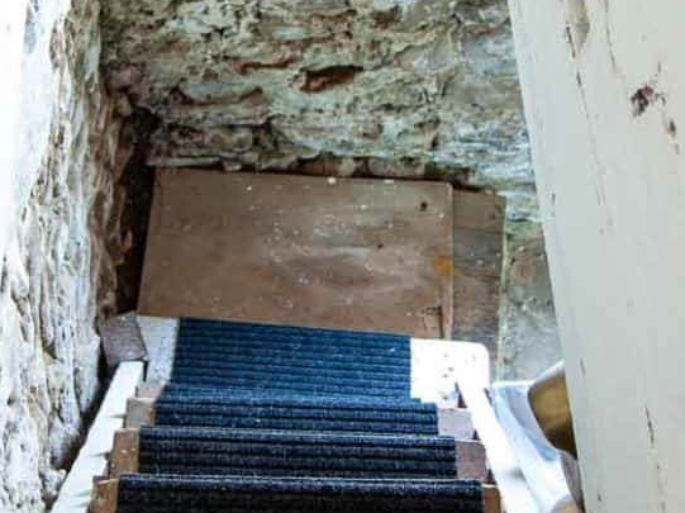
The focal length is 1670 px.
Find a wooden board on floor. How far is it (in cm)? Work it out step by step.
Location: (301, 251)
Endpoints: (150, 241), (452, 261)
Size in the image = √((452 − 150)² + (261 − 241)²) = 303 px
Actual size ≈ 73.5 cm
Depth = focal length × actual size ÷ size in the image = 1670 × 73.5 ÷ 303 = 405.1 cm
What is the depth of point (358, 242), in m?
4.08
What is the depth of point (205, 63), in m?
3.98
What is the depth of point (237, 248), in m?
4.08
